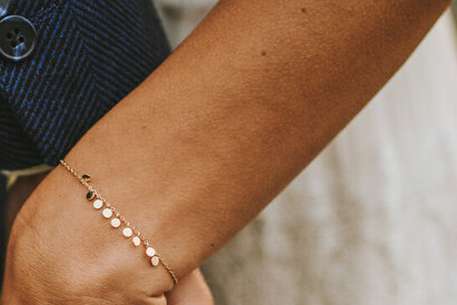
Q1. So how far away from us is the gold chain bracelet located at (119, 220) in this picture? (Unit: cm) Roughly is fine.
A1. 41

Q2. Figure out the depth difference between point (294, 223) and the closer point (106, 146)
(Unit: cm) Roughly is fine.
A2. 13

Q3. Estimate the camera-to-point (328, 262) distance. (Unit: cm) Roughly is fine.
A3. 55

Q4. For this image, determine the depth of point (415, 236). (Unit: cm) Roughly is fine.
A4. 56

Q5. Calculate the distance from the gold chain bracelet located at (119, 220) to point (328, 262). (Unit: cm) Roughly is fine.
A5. 16

